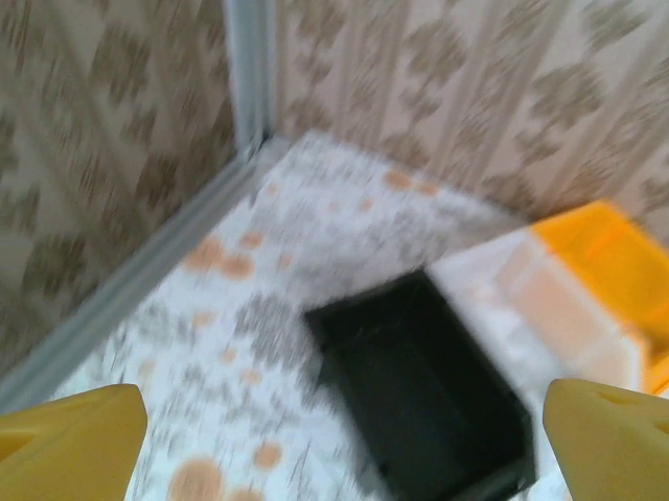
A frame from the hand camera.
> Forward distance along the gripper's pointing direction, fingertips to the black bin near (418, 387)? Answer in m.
0.209 meters
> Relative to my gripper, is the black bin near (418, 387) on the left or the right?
right
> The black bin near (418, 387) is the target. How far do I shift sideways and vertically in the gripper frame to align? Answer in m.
right by 0.071 meters, then down by 0.201 meters
